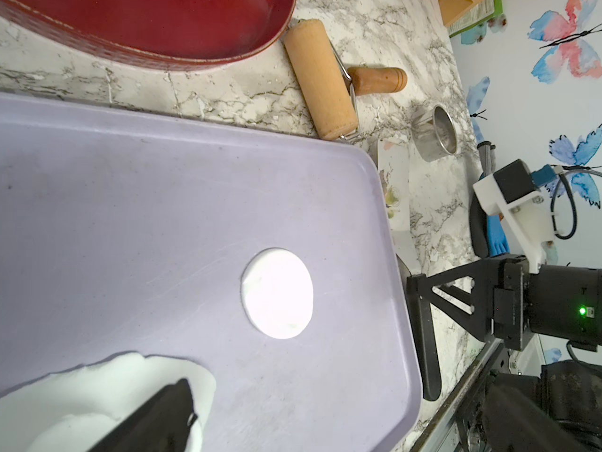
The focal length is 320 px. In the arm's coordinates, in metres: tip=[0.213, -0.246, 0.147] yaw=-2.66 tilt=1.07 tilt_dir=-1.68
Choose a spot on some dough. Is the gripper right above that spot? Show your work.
Dough: at (278, 291)
Going straight down, the gripper lands at: (173, 375)
Error right in the image ≈ 0.068 m
Error up in the image ≈ 0.052 m
Image right, in the arm's axes = (cos(yaw), sin(yaw)) = (cos(-2.66), sin(-2.66)) = (-0.886, -0.463)
Image up, in the arm's axes = (-sin(yaw), cos(yaw)) = (0.463, -0.886)
Move = error right * image right + error up * image up = 0.068 * (-0.886, -0.463) + 0.052 * (0.463, -0.886) = (-0.036, -0.078) m
Goal = tip + move = (0.213, -0.246) + (-0.036, -0.078) = (0.177, -0.324) m
Length of the move = sqrt((-0.036)^2 + (-0.078)^2) = 0.086 m
Lined up (within 0.02 m)? 0.086 >= 0.02, so no
